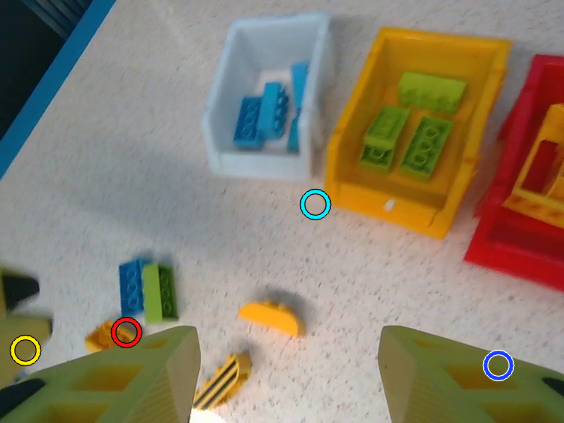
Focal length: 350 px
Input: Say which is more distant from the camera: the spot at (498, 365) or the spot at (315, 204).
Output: the spot at (315, 204)
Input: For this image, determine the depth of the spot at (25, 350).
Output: ~17.6cm
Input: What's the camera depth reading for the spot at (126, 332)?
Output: ~38.2cm
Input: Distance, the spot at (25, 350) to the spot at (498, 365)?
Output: ~21.0cm
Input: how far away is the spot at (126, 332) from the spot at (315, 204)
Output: ~25.4cm
